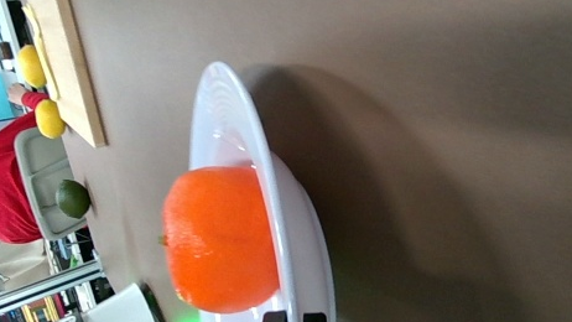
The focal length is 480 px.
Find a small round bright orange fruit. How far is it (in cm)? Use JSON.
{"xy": [218, 238], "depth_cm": 18.9}
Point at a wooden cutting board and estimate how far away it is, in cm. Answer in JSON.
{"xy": [69, 86], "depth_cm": 70.0}
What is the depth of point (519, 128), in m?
0.13
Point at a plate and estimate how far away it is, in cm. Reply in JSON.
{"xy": [229, 136], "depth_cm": 22.8}
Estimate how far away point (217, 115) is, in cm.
22.5
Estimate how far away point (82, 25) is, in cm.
58.7
